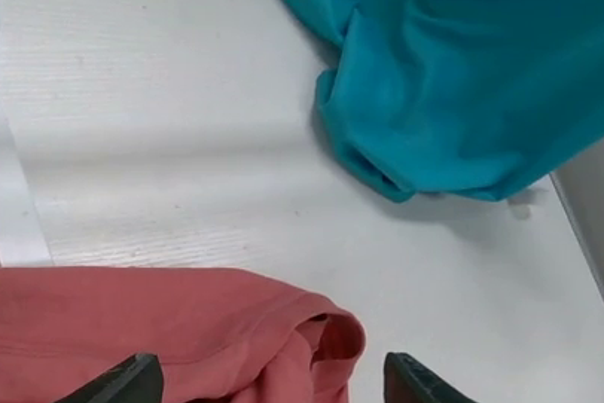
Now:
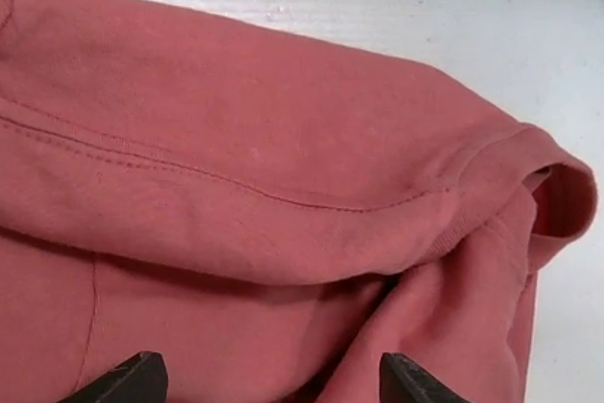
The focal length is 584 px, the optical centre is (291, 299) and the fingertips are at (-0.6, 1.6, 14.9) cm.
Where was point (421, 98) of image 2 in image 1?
[230, 289]
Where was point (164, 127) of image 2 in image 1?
[65, 332]
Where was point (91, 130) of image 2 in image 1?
[22, 341]
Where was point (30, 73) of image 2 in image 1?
out of view
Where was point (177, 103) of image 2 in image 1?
[72, 318]
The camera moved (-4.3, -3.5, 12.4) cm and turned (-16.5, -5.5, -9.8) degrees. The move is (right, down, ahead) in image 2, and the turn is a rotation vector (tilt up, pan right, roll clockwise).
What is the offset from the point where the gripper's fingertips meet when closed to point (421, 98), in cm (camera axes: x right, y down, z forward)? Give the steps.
Same point in image 1: (230, 289)
Lens distortion: small
With the camera's turn undone = (230, 289) rotated by (16.5, 5.5, 9.8) degrees = (302, 110)
Shift in x = 302 − 421 = -119 px
Pixels from centre = 302 − 291 = 11 px
Depth = (focal length × move right − pixels from centre × move ahead) / shift = (584 × (-4.3) − 11 × 12.4) / (-119) = (-2511.2 − 136.4) / (-119) = -2647.6 / (-119) = 22.2 cm
Right of the camera = (x − centre x) × depth / focal length = (421 − 291) × 22.2 / 584 = 4.9 cm
Down from the camera = (y − centre y) × depth / focal length = (98 − 299) × 22.2 / 584 = -7.6 cm
From the fingertips = (right, down, depth) − fingertips = (4.9, -7.6, 22.2) − (-0.6, 1.6, 14.9) = (5.5, -9.2, 7.3) cm
Between the fingers? no
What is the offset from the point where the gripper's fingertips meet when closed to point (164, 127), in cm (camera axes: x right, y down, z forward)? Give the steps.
Same point in image 1: (65, 332)
Lens distortion: small, but the shift is too small to rely on once the turn is undone
Estimated depth ≈ 16.8 cm
Right of the camera = (x − centre x) × depth / focal length = (164 − 291) × 16.8 / 584 = -3.7 cm
Down from the camera = (y − centre y) × depth / focal length = (127 − 299) × 16.8 / 584 = -4.9 cm
From the fingertips = (right, down, depth) − fingertips = (-3.7, -4.9, 16.8) − (-0.6, 1.6, 14.9) = (-3.1, -6.5, 1.9) cm
Between the fingers? no
